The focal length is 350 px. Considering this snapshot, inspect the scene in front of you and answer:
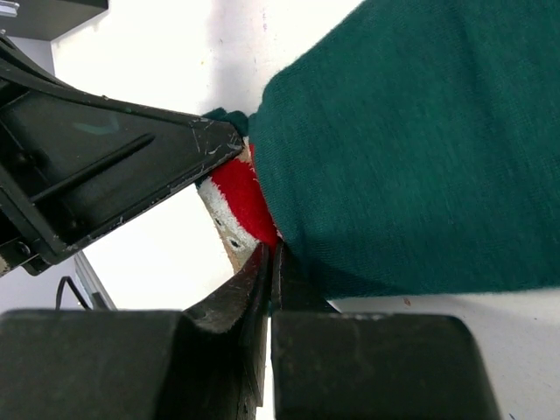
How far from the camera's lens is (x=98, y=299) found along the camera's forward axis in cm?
53.7

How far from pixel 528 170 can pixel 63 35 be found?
0.555 metres

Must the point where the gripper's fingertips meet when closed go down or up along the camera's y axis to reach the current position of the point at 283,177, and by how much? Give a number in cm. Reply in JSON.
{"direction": "up", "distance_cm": 3.0}

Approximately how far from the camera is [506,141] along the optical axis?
0.078 meters

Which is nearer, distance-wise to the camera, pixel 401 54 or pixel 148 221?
pixel 401 54

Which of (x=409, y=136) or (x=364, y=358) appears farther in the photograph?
(x=409, y=136)

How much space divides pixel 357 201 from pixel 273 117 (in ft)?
0.149

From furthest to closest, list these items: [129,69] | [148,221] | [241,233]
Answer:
[148,221] → [129,69] → [241,233]

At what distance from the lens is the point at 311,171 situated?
0.120 meters

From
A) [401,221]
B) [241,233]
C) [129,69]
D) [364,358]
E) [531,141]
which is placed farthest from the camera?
[129,69]

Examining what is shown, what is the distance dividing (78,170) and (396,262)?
0.124m

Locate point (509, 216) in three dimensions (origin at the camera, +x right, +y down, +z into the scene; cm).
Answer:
(5.3, 0.2, 8.1)

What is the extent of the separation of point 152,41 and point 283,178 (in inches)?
6.76

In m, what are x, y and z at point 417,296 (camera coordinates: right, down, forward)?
(0.040, 0.027, 0.105)

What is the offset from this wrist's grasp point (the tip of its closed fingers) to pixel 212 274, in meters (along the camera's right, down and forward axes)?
(-0.042, 0.024, 0.070)

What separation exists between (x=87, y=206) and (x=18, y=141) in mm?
34

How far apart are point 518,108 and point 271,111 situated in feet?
0.258

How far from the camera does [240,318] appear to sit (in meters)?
0.071

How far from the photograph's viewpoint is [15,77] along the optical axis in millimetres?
120

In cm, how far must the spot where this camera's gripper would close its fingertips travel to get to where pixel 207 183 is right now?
4.2

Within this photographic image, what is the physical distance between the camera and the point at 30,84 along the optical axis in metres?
0.122

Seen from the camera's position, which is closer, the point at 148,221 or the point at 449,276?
the point at 449,276

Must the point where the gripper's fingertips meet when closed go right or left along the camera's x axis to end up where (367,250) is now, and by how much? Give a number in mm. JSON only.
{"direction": "right", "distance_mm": 31}

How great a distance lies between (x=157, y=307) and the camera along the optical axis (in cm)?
32.3

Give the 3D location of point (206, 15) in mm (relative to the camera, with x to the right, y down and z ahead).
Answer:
(-41, -98, 174)

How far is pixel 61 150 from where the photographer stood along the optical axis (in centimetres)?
13.4

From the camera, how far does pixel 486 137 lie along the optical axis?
0.265 ft
